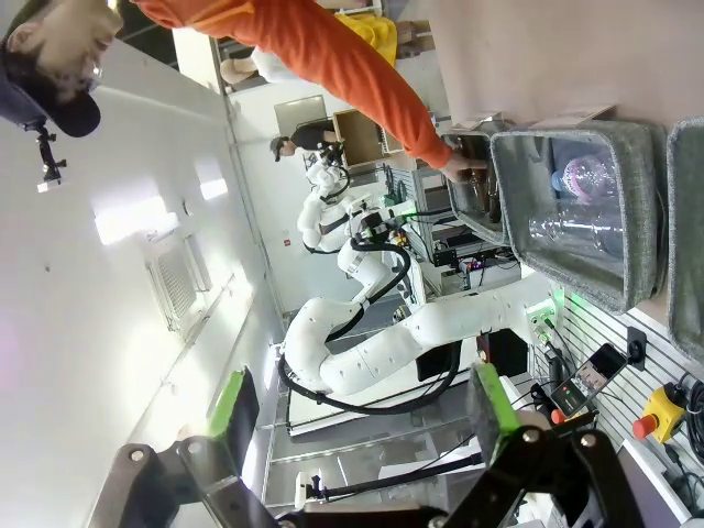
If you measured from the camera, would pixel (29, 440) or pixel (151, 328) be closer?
pixel (29, 440)
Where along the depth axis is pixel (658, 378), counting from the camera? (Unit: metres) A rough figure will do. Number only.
0.6
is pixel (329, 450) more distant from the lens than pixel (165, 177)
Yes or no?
yes
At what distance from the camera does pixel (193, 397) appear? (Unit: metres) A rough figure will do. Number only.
2.6
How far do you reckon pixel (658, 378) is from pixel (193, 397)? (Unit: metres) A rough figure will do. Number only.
2.8
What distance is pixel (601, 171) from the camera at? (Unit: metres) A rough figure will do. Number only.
0.5
